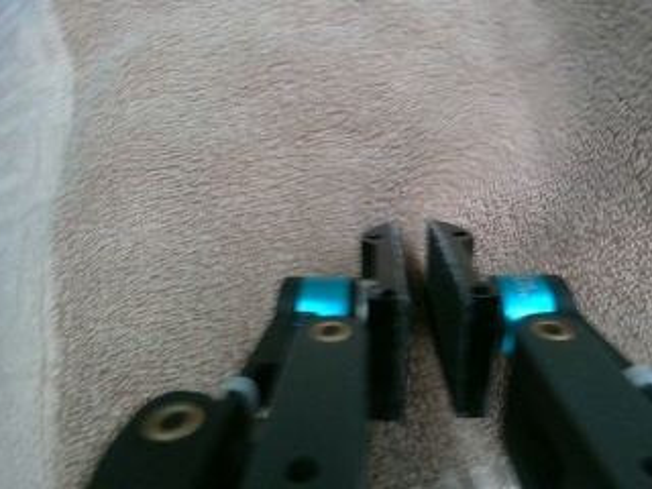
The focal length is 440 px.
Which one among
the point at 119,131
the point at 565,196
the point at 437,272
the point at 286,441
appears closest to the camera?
the point at 286,441

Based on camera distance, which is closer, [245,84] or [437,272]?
[437,272]

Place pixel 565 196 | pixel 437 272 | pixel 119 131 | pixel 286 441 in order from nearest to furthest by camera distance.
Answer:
pixel 286 441, pixel 437 272, pixel 565 196, pixel 119 131

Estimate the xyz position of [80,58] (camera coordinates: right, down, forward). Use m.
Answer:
(-0.096, -0.073, 0.182)

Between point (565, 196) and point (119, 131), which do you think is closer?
point (565, 196)

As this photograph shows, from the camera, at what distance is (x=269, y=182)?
0.154 m

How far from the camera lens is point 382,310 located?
0.266 feet

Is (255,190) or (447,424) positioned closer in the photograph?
(447,424)

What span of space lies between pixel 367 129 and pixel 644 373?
118 mm

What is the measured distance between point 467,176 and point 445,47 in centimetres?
5.3

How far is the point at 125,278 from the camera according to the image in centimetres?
14.7

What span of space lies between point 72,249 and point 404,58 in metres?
0.133

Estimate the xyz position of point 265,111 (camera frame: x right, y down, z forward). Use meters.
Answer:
(-0.021, -0.049, 0.164)

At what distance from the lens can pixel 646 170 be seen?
136mm

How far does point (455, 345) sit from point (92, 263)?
0.394ft

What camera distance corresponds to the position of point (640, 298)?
0.118m

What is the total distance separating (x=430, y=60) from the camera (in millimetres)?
163

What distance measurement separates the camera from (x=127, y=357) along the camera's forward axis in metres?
0.120

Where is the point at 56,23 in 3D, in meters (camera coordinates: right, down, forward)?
(-0.109, -0.090, 0.190)

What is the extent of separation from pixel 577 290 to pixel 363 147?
83 millimetres

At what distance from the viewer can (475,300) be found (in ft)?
0.254

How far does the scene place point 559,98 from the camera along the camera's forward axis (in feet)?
0.498

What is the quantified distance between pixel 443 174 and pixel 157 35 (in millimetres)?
124
